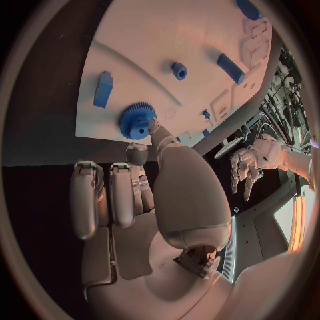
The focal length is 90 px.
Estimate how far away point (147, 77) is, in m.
0.087
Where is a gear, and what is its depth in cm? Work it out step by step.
Position in the image: (136, 120)
Edges: (128, 138), (144, 102)
Apparent size = sqrt((144 - 128)**2 + (138 - 102)**2) = 39 px
Physical size ~ 5.2 cm
Depth = focal length * physical size / apparent size = 90 * 5.2 / 39 = 12.0 cm
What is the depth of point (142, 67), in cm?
6.6
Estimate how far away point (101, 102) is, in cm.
6.5
